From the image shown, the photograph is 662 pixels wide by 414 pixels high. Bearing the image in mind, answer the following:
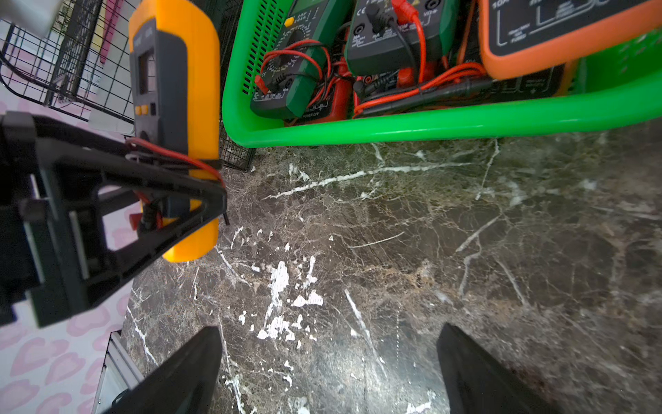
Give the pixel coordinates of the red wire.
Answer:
(171, 153)

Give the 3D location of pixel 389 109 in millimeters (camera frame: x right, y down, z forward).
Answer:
(48, -71, 180)

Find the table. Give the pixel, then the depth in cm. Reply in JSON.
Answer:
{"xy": [394, 233], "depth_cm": 24.3}

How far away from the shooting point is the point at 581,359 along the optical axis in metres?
0.159

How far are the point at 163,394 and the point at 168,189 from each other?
9.0cm

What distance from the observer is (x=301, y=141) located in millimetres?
204

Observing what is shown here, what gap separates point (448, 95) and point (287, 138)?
0.434ft

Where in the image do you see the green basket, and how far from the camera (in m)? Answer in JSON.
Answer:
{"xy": [429, 125], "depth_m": 0.142}

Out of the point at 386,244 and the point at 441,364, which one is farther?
the point at 386,244

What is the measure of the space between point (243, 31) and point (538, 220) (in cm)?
35.5

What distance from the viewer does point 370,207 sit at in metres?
0.262

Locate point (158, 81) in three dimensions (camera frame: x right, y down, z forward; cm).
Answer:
(-9.1, -6.4, 12.5)

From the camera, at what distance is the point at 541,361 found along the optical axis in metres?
0.170

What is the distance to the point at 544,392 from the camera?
0.546ft

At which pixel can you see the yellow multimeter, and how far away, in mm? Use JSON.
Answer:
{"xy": [179, 71], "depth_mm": 128}

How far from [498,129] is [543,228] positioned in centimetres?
10.9

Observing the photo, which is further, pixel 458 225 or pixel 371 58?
pixel 458 225

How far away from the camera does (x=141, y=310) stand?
0.524 m

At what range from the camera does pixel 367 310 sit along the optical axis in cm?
24.5

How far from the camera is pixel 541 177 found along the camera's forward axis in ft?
0.611

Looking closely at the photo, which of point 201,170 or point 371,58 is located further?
point 371,58
